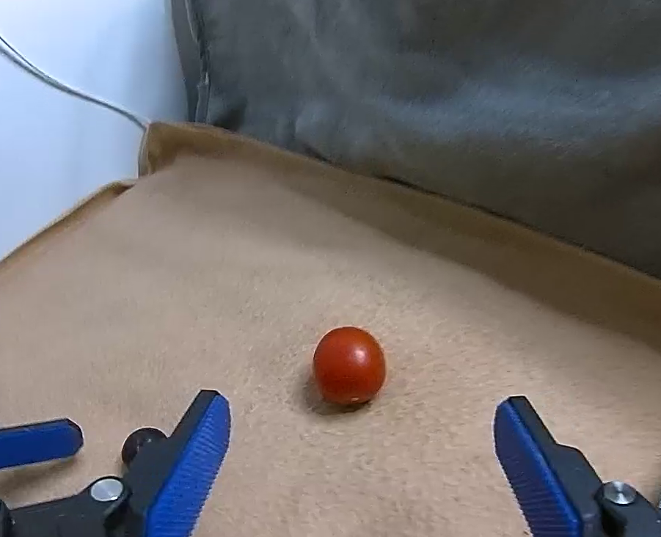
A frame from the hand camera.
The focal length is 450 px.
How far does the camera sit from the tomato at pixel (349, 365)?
The tomato at pixel (349, 365) has a depth from the camera of 7.1 in.

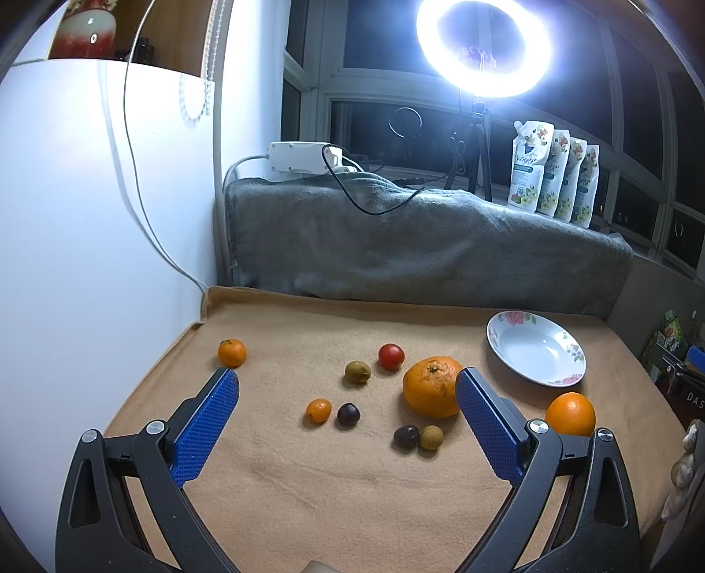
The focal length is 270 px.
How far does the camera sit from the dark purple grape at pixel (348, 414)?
The dark purple grape at pixel (348, 414) has a depth from the camera of 10.0 in.

